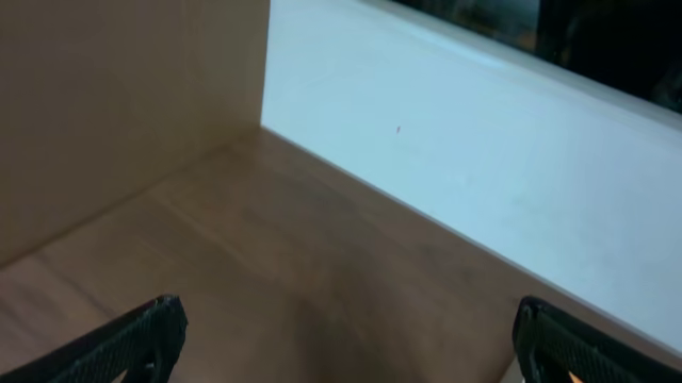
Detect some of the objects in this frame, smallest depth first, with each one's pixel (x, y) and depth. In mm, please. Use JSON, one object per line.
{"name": "brown cardboard box", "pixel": [100, 100], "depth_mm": 518}
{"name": "white panel", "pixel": [575, 181], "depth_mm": 604}

